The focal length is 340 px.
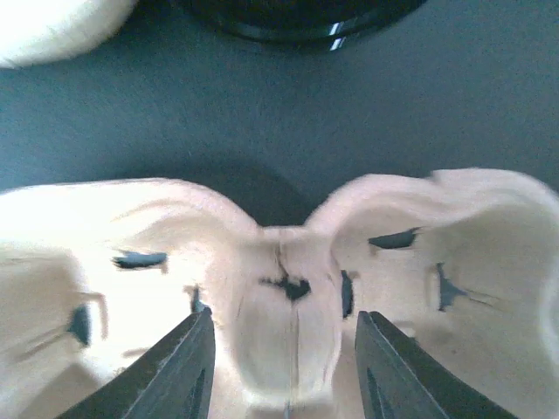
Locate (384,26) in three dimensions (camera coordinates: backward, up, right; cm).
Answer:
(-14.9, 8.1, 4.8)

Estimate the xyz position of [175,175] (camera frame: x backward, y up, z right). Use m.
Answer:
(-0.143, 0.015, -0.042)

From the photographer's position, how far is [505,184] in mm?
113

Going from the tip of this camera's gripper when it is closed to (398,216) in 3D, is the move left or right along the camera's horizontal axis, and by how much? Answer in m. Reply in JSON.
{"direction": "right", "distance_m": 0.041}

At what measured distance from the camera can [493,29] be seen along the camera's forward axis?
0.155m

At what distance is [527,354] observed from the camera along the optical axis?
5.04 inches

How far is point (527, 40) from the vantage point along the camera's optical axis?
15.7cm

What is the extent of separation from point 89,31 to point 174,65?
0.168ft

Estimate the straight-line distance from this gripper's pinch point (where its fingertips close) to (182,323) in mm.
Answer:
29

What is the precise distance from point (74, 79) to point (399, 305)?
16.9 cm

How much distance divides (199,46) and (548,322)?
17.0 cm

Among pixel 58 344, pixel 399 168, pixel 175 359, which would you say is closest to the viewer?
pixel 175 359

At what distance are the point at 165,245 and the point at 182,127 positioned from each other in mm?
49

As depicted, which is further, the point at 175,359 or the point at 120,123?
the point at 120,123

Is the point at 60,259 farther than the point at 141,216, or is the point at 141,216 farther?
the point at 60,259

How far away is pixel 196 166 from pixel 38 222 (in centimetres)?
6.0

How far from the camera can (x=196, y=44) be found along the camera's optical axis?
141 mm

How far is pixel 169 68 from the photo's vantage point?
0.140 m

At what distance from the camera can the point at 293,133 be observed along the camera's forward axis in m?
0.147

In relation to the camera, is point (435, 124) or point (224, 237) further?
point (435, 124)

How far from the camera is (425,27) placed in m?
0.151

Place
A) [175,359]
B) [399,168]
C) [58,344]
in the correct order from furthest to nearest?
[399,168], [58,344], [175,359]

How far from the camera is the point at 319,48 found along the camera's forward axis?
146 mm

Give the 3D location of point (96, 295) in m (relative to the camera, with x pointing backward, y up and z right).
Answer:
(-0.137, -0.034, -0.073)

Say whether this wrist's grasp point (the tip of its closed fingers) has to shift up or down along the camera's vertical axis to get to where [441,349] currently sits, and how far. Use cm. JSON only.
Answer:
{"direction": "down", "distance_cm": 3.2}

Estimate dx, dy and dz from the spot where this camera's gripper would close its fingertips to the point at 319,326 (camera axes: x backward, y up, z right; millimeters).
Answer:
(-10, -3, 11)

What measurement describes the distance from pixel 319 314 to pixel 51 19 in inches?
4.17
